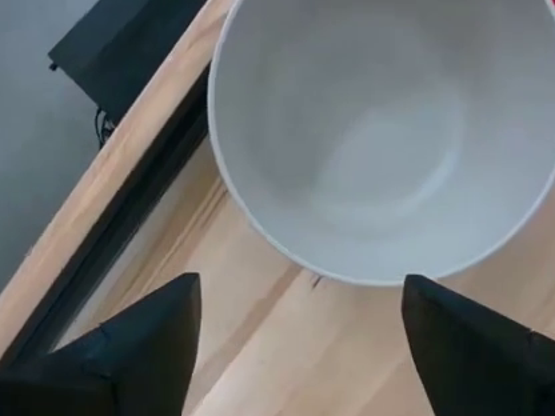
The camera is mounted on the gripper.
In this picture, how far from the camera is the spot at x=64, y=267?
Approximately 254 mm.

How much farther from the camera is the spot at x=314, y=214 than the spot at x=258, y=47?
Approximately 35 mm.

What's the depth of the spot at x=183, y=160 in this frame?
Approximately 256 mm.

Looking at this photo, what's the depth of the spot at x=187, y=215?
Approximately 262 mm.

